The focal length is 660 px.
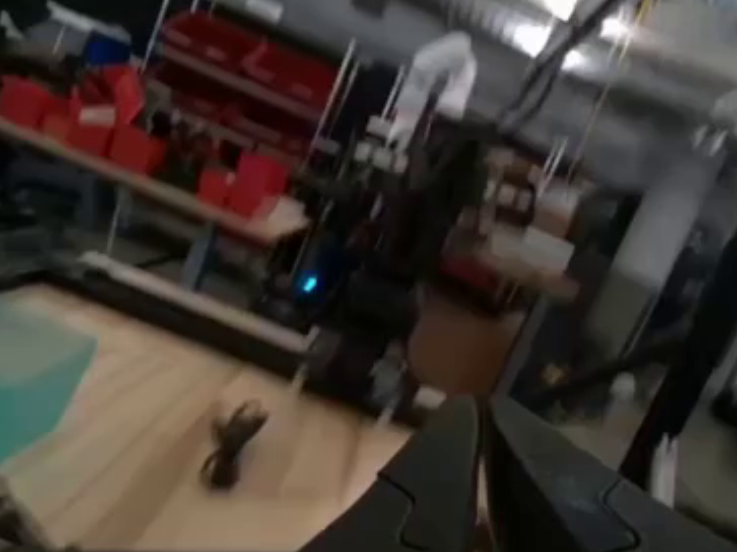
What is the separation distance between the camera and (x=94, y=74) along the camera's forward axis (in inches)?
99.28

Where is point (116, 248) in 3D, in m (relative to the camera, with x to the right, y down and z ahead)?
(-1.315, -0.138, 3.601)

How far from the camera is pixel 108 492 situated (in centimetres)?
44.5

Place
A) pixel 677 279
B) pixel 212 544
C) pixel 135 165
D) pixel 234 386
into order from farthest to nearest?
pixel 677 279
pixel 135 165
pixel 234 386
pixel 212 544

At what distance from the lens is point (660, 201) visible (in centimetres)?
448.7

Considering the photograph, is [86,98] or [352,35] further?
[352,35]

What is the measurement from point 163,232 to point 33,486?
4.044m

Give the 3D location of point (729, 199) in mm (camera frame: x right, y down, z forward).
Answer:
(2515, -533, 4395)

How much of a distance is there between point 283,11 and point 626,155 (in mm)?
2538

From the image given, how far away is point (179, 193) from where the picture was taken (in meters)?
2.347

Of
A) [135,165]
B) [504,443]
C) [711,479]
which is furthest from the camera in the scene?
[711,479]

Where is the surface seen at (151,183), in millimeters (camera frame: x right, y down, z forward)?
(-741, -314, 2360)

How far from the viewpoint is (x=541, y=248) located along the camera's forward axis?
8.159 feet

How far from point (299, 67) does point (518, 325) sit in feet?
7.984

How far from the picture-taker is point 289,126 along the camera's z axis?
13.788 ft

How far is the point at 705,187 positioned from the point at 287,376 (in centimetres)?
445.9

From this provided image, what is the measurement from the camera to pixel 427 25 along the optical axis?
448.9cm

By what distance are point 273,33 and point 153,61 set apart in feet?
2.472

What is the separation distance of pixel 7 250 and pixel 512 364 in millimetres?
2131

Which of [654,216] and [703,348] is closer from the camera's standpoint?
[703,348]

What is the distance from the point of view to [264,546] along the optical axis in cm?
44.8

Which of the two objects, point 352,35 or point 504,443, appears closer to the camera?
point 504,443

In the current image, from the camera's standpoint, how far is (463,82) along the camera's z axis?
101.16 inches
